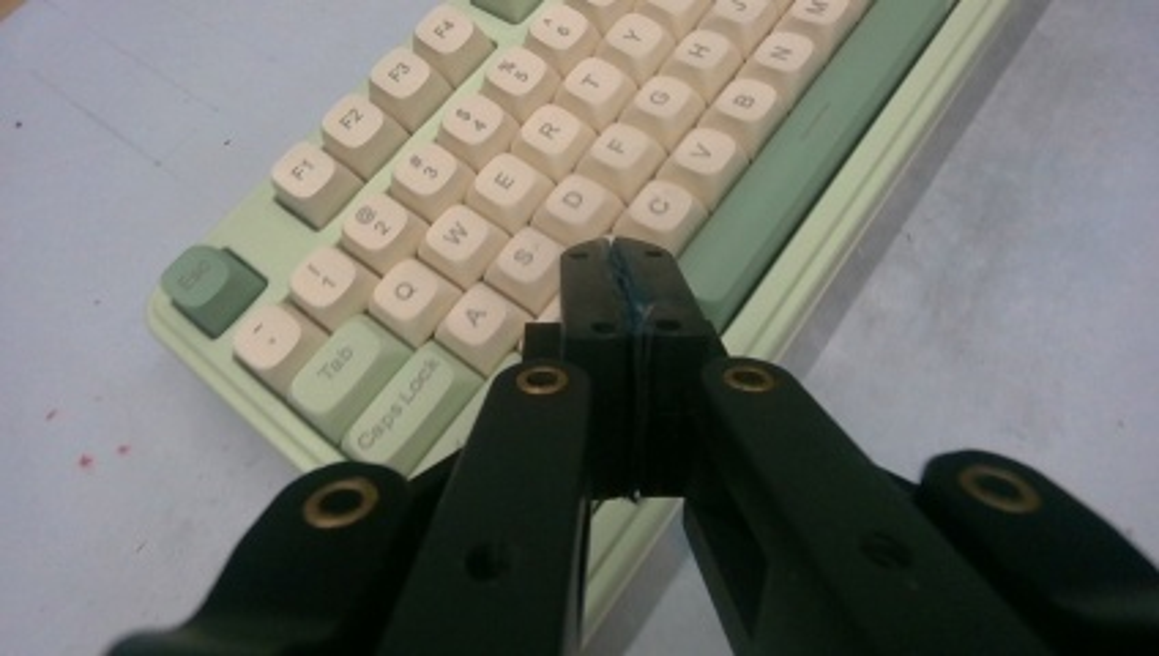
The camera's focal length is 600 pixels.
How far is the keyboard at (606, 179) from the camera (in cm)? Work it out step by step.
Actual size ~ 22.9 cm
Opposite edges: (151, 327), (971, 62)
Apparent size = sqrt((971 - 151)**2 + (327 - 62)**2) = 862 px
Depth = focal length * actual size / apparent size = 600 * 22.9 / 862 = 15.9 cm
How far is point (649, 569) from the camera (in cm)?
13.8
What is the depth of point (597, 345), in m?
0.08
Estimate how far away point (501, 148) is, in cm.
15.9
